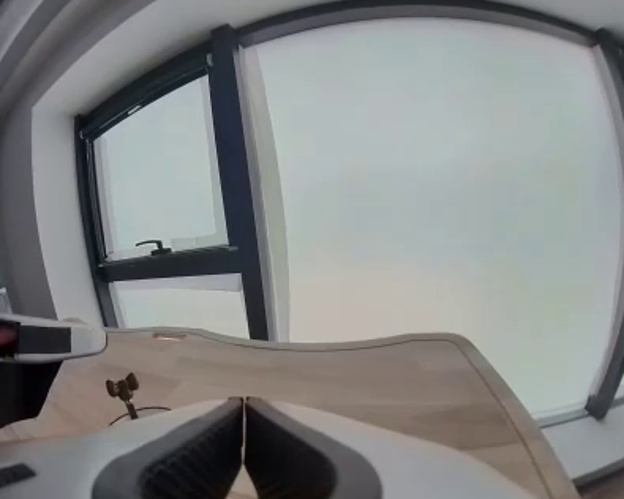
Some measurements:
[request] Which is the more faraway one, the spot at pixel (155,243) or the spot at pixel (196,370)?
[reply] spot at pixel (155,243)
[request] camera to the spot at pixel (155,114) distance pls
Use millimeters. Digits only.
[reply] 865
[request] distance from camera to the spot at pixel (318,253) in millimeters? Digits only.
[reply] 870
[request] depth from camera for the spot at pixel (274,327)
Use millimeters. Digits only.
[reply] 853
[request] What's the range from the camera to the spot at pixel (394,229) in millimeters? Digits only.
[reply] 829
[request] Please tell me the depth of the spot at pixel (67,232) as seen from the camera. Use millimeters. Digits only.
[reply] 781
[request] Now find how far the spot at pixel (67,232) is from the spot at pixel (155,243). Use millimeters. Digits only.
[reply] 500
